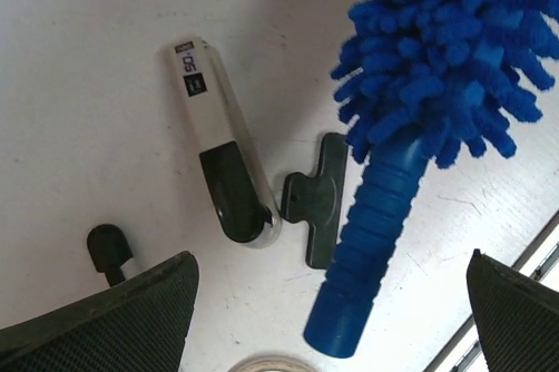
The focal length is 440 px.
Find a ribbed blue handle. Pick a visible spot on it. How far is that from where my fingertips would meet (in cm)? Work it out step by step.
Where the fingertips would meet: at (331, 262), depth: about 14.9 cm
Ribbed blue handle: at (394, 170), depth: about 15.7 cm
Forward = object depth - fingertip depth = 15.7 - 14.9 = 0.8 cm
Right of the fingertips: about 2.3 cm
Down from the fingertips: about -3.2 cm
Total distance = sqrt(forward^2 + right^2 + down^2) = sqrt(0.8^2 + 2.3^2 + (-3.2)^2) = 4.0 cm
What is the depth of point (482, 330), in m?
0.14
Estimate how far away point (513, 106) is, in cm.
15.2
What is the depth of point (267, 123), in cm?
32.7
